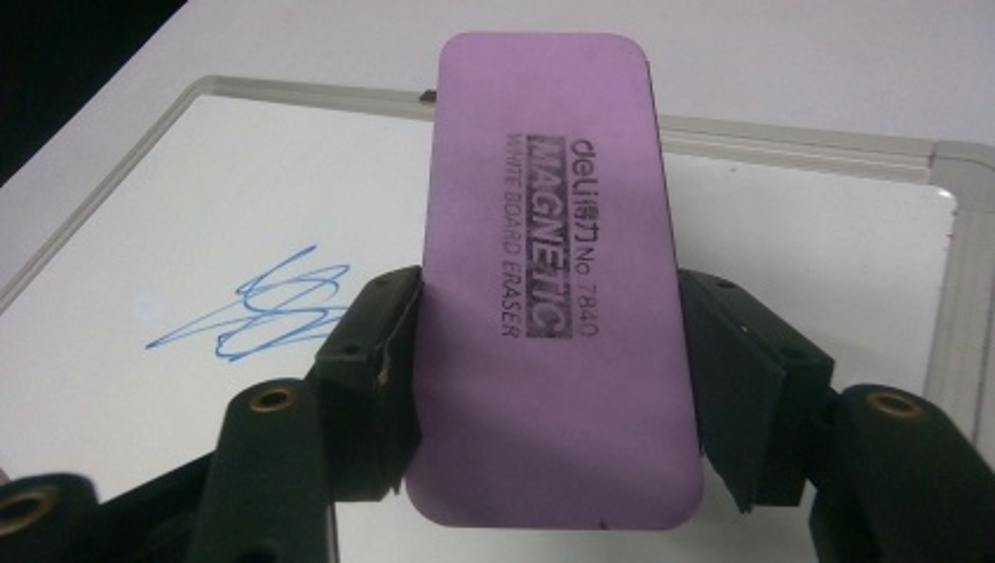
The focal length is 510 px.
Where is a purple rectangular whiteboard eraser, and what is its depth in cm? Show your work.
Pixel: (554, 402)
Edges: (425, 281), (677, 281)
Size in pixels = 677 - 425 = 252 px
Actual size: about 4.6 cm
Depth = focal length * actual size / size in pixels = 510 * 4.6 / 252 = 9.3 cm
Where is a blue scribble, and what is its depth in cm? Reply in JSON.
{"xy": [280, 313], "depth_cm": 22.4}
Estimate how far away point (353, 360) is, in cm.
6.8
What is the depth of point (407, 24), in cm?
33.2
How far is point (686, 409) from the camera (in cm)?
8.5
